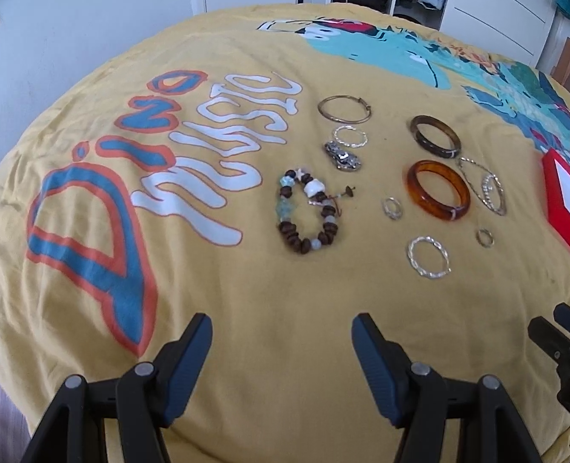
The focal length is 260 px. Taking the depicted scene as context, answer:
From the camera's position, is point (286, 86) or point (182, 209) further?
point (286, 86)

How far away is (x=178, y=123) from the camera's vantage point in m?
0.259

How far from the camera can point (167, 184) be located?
201mm

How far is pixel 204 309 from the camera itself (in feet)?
0.504

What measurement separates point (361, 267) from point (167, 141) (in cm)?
21.7

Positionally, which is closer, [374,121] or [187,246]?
[187,246]

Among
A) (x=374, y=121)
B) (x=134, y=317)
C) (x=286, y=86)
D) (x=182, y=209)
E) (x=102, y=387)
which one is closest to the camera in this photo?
(x=102, y=387)

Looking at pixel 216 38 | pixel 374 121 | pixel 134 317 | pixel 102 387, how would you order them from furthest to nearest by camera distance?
pixel 216 38 > pixel 374 121 > pixel 134 317 > pixel 102 387

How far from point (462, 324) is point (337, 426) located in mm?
120

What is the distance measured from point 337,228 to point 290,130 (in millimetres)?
132

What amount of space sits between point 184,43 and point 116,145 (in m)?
0.415

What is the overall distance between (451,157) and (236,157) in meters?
0.254

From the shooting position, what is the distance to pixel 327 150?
25.7 centimetres

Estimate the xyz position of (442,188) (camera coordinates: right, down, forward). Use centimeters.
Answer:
(16.5, -4.7, 23.6)

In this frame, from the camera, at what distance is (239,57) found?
1.224 ft

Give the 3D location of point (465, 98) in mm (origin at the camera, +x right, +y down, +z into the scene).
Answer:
(354, -269, 374)

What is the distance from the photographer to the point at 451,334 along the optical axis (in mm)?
152

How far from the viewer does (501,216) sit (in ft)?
0.731

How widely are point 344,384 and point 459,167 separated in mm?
275

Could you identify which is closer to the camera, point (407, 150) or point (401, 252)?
point (401, 252)

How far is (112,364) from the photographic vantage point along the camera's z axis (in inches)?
5.00

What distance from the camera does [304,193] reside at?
0.707 feet

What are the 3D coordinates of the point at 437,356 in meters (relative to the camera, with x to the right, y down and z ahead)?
(0.106, 0.085, 0.143)
